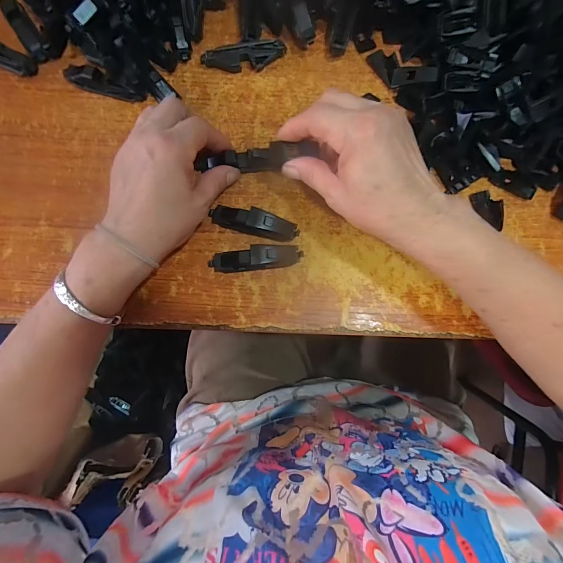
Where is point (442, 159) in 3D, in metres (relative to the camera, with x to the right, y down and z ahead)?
(0.150, -0.113, 0.312)

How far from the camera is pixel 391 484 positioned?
0.213 m

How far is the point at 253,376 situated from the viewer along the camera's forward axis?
1.353ft

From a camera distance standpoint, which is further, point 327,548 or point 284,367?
point 284,367

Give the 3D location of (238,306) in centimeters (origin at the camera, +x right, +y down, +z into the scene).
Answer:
(-4.0, 2.3, 29.7)

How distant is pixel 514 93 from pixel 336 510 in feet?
1.223

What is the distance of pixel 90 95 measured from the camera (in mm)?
323

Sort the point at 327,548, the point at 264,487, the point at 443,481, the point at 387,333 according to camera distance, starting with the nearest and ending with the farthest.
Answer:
the point at 327,548, the point at 443,481, the point at 264,487, the point at 387,333

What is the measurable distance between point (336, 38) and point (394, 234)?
226 millimetres

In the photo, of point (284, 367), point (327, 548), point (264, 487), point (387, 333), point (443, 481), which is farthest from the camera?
point (284, 367)

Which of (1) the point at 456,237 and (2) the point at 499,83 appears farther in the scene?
(2) the point at 499,83

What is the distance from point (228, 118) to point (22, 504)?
357mm

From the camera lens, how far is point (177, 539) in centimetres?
21.3

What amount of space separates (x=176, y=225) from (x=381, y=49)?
0.279m

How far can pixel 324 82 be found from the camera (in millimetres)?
338

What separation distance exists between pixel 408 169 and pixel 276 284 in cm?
14.3

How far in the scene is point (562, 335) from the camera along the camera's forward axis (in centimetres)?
21.8

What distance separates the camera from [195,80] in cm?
33.2

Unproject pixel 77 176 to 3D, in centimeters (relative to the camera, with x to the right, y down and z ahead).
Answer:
(-19.6, -10.1, 31.3)

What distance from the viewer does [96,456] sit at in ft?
2.032

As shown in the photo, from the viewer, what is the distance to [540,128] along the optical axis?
0.315 metres

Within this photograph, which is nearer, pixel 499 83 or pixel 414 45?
pixel 499 83

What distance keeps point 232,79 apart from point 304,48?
8.4cm
